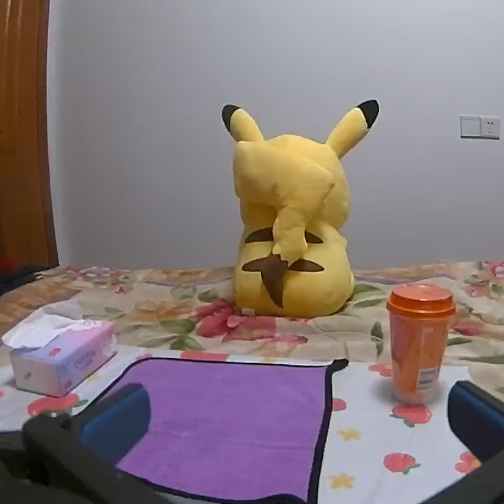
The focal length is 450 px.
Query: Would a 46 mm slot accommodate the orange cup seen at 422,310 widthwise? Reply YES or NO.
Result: NO.
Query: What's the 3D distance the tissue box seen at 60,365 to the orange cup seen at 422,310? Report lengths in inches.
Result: About 18 in.
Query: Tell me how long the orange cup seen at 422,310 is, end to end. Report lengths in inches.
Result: About 6 in.
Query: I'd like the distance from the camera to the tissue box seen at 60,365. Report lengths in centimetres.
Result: About 52 cm.
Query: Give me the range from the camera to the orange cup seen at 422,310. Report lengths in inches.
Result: About 19 in.
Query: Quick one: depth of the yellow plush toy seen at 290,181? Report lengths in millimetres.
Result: About 803 mm.
